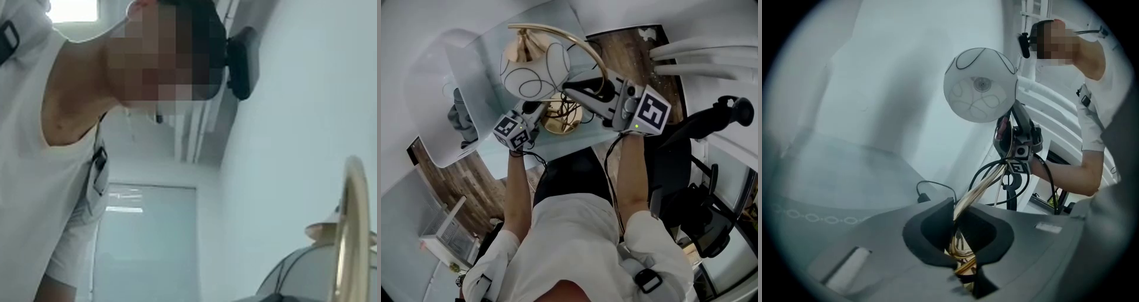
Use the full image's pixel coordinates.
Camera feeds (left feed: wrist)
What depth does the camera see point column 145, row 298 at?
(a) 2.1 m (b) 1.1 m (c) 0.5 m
(a)
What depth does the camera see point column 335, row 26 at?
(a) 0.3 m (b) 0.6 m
(b)
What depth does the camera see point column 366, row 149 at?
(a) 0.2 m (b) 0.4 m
(b)
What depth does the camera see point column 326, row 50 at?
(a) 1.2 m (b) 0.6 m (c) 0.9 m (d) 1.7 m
(b)
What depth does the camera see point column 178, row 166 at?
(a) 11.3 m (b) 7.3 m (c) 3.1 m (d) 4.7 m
(c)
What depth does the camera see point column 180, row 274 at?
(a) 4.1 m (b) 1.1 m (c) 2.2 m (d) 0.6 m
(c)
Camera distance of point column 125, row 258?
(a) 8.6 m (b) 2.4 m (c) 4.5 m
(b)
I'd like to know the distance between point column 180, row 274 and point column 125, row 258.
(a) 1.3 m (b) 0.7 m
(b)
